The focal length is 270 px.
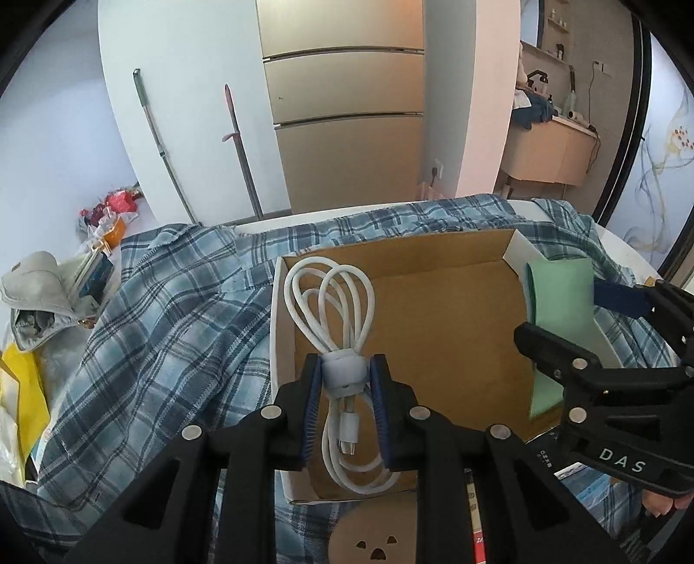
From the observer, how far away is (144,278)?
219 millimetres

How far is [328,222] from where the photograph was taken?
1.004ft

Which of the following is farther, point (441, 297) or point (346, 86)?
point (346, 86)

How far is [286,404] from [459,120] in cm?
127.5

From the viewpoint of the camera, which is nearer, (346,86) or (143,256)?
(143,256)

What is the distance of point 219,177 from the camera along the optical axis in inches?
50.49

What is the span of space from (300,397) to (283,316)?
102mm

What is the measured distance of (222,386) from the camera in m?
0.18

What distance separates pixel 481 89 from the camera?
0.74 metres

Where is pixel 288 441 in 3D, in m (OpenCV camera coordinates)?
(-0.017, 0.043, 0.068)

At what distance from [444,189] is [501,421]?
1.32 m

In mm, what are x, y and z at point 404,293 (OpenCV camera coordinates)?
(51, 1, 233)

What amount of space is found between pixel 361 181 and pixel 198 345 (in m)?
0.92

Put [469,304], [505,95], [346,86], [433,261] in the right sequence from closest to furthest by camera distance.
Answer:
[469,304] → [433,261] → [346,86] → [505,95]

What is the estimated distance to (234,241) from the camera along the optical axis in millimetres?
286

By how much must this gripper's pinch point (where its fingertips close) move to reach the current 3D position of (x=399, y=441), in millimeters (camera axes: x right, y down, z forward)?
(15, 8, -63)

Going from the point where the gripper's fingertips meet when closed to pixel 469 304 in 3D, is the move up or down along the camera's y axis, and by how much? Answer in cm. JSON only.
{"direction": "up", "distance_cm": 2.4}

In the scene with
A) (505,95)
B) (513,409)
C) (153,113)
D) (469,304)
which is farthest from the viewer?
(153,113)

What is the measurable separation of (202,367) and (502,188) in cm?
205.4

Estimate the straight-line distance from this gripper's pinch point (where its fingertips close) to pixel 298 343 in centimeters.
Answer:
7.9

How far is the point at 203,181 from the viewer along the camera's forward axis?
50.14 inches

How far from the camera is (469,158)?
1.01 metres

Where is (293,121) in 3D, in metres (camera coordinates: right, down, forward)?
(-0.176, -0.569, 0.743)

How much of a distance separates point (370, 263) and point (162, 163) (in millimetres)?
1532

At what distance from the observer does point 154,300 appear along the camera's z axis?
0.689 feet

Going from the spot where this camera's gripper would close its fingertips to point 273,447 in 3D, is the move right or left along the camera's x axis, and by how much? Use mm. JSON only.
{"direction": "left", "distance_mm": 21}

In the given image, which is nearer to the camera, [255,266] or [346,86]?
[255,266]
